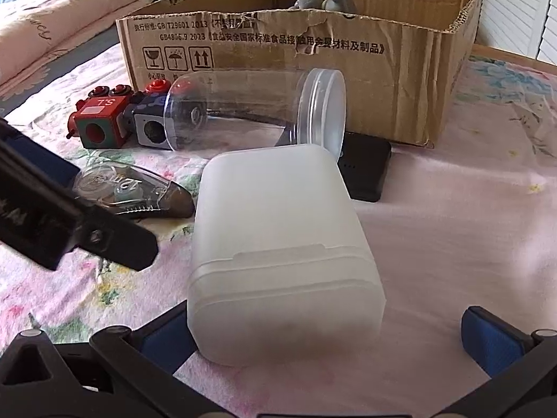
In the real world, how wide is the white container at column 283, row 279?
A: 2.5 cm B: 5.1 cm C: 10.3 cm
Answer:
B
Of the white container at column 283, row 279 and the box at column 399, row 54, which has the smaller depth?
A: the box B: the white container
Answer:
B
